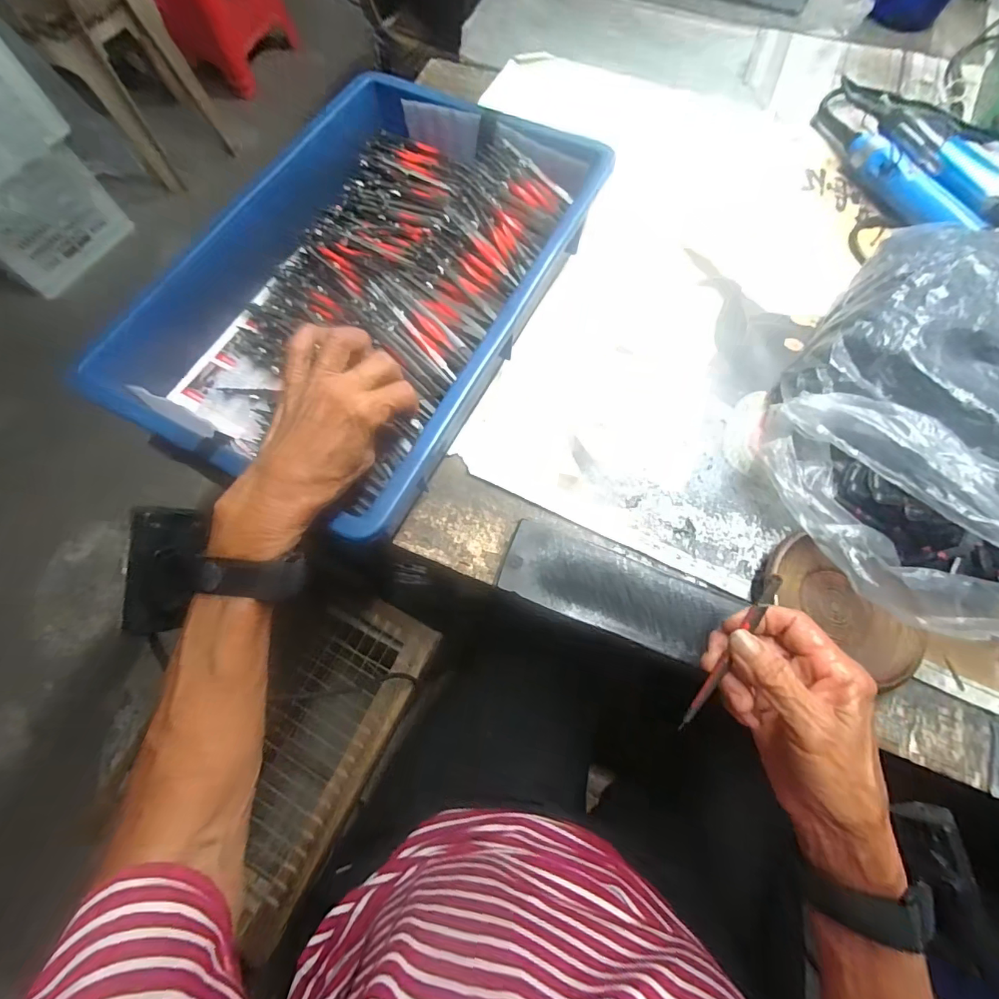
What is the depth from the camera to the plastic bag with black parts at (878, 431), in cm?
36.2
